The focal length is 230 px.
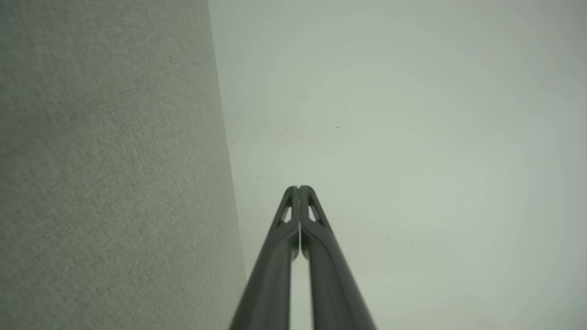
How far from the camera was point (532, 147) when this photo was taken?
546 mm

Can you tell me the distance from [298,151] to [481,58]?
0.471 m

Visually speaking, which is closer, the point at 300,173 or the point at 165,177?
the point at 165,177

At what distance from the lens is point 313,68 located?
0.526 m

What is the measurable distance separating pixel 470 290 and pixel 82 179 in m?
1.060

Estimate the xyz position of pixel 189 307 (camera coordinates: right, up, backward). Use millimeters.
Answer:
(-103, -150, -220)

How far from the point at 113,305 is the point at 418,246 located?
30.70 inches

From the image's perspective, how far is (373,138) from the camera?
0.581m

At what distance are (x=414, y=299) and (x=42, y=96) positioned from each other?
102.6cm

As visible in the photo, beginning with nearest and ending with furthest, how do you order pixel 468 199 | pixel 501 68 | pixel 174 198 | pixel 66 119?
pixel 66 119 → pixel 174 198 → pixel 501 68 → pixel 468 199

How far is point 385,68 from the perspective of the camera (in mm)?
511

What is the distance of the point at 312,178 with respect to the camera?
64.0cm

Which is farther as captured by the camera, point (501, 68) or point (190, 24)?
point (501, 68)

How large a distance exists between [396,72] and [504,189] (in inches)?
17.92

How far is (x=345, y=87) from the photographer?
0.537 meters

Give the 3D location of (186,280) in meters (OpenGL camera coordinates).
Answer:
(-0.102, -0.118, -0.213)

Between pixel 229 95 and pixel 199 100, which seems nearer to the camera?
pixel 199 100

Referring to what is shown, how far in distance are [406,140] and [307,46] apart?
0.336 meters

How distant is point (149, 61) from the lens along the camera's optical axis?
0.167m

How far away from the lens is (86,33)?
0.117 meters

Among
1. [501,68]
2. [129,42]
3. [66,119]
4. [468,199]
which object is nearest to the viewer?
[66,119]

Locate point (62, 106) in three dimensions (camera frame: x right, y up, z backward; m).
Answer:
(-0.114, 0.025, -0.106)

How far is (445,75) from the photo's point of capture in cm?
50.5
